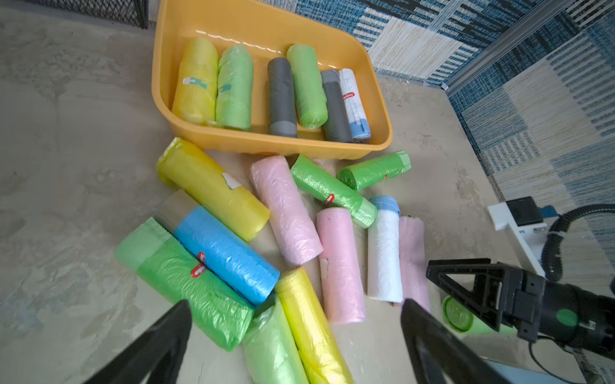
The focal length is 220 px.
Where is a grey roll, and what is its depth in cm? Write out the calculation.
Position in the image: (282, 112)
Edges: (269, 97), (294, 97)
Size in the image = 294 - 269 = 25 px
Real size ≈ 3.8 cm
Distance = focal length · real size / size in the image = 220 · 3.8 / 25 = 33.4 cm
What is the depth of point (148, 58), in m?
0.324
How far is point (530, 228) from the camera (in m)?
0.257
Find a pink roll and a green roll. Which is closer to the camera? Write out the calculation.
Pink roll: pixel (340, 274), depth ≈ 26.7 cm
Green roll: pixel (150, 252), depth ≈ 20.3 cm
Comparison: 20.3 < 26.7
Closer: green roll
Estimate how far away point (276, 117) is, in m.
0.316
